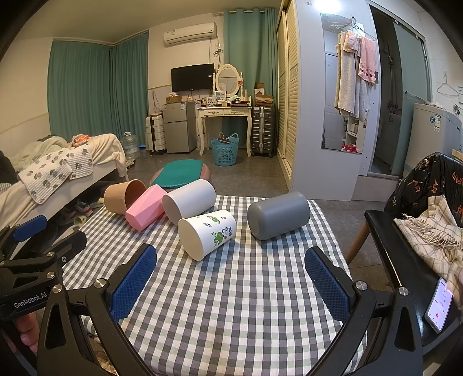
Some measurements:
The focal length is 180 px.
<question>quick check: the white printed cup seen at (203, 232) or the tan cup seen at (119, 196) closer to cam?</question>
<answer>The white printed cup.</answer>
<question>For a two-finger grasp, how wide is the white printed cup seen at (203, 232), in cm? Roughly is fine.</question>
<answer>About 6 cm.</answer>
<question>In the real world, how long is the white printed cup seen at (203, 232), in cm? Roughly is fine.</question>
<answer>About 10 cm.</answer>
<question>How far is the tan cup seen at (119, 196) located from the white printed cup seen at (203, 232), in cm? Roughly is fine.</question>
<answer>About 23 cm.</answer>
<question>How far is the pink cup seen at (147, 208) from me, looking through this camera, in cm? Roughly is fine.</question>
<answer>About 33 cm.</answer>
